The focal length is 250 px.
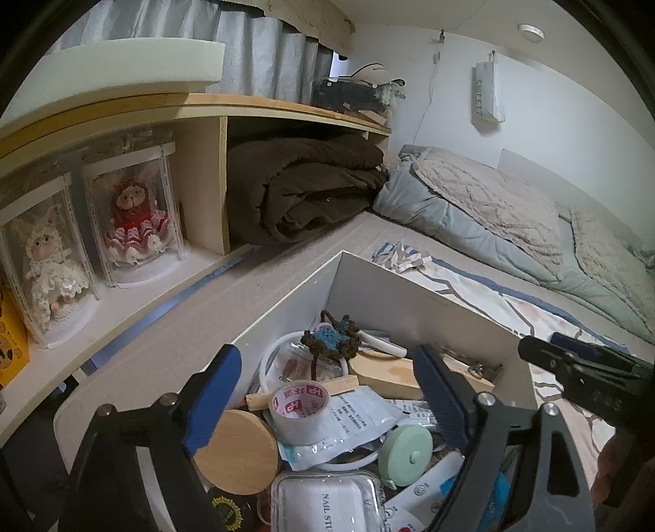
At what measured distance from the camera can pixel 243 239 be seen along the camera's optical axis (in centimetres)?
42.8

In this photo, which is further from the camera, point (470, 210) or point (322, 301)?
point (470, 210)

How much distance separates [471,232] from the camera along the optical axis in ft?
2.310

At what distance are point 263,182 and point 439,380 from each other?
36.3 cm

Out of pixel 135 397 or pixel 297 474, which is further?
pixel 135 397

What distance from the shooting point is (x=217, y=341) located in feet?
1.026

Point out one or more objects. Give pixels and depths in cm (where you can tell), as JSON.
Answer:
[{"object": "tape roll", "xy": [301, 409], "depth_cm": 17.6}, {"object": "green tape measure", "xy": [405, 450], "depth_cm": 13.8}, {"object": "clear case", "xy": [328, 503]}, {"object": "round wooden lid", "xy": [236, 450], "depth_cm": 13.6}, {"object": "white box", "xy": [369, 287], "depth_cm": 30.4}]

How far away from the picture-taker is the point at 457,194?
71.4 centimetres

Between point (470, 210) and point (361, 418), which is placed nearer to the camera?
point (361, 418)

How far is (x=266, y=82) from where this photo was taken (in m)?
0.634

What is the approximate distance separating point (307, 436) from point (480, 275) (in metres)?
0.666

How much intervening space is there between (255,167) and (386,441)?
398 mm

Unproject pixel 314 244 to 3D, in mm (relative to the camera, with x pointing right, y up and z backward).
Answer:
(-25, 85, -575)

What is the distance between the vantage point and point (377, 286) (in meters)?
0.299

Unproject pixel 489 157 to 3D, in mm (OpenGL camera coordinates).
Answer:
(774, 584, -895)

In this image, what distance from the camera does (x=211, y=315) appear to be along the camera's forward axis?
0.350 metres

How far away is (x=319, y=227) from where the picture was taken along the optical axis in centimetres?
51.5

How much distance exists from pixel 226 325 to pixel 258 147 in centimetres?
30.2
